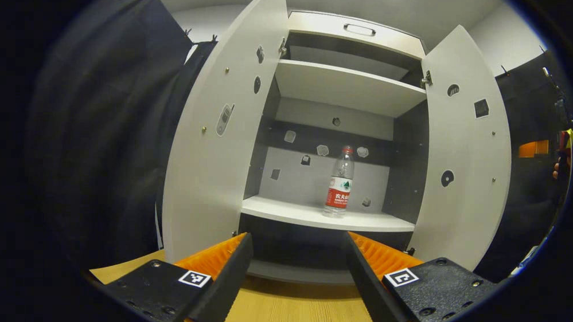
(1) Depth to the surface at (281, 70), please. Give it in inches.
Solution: 19.2in
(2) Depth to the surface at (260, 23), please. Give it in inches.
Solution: 9.7in
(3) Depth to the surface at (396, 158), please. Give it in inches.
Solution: 23.9in
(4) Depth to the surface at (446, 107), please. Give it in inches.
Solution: 12.4in
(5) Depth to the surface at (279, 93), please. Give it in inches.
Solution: 25.6in
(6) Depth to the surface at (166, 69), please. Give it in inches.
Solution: 29.6in
